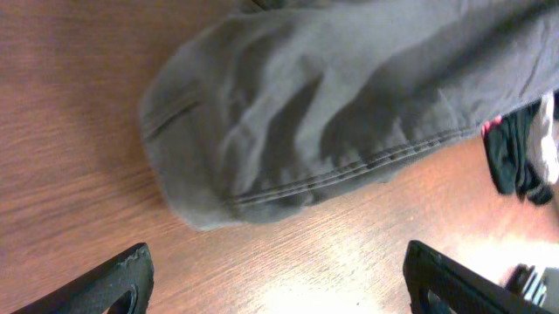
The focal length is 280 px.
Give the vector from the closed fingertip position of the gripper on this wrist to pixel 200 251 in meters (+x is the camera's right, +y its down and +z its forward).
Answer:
(-0.059, 0.037, 0.117)

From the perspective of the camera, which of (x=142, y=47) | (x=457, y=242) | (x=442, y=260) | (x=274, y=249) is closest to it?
(x=442, y=260)

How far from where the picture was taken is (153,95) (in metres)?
0.204

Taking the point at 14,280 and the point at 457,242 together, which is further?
the point at 457,242

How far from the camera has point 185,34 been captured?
0.791ft

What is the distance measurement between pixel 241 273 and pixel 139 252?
0.155 m

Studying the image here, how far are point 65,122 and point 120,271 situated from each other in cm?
15.2

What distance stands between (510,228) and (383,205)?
39.2cm

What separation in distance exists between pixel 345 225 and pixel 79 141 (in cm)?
24.6

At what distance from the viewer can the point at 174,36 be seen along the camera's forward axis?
0.235m

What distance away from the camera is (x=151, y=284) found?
0.315 ft

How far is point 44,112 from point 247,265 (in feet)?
0.582

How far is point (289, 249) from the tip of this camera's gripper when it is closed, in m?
0.169

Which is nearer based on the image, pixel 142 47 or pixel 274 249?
pixel 142 47

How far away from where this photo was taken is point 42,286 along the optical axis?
160mm

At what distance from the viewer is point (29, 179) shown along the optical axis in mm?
166

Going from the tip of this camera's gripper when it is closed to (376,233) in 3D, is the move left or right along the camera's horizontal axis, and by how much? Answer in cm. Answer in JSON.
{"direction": "right", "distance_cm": 11.1}

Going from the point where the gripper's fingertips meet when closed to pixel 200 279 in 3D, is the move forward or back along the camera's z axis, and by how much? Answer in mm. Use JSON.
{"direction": "forward", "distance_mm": 113}

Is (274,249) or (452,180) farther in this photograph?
(452,180)

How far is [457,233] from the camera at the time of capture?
0.429 metres

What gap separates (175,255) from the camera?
0.665ft

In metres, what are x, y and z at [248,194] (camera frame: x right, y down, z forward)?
(-0.019, 0.022, 0.172)

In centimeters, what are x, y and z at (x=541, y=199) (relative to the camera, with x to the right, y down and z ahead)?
(61.5, 9.9, 66.2)

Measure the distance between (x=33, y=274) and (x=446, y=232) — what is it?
1.514 feet

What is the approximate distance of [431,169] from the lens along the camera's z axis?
1.389 feet

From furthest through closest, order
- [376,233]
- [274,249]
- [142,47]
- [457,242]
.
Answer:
[457,242]
[376,233]
[274,249]
[142,47]

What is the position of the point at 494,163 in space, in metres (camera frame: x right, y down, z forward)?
(0.418, 0.012, 0.547)
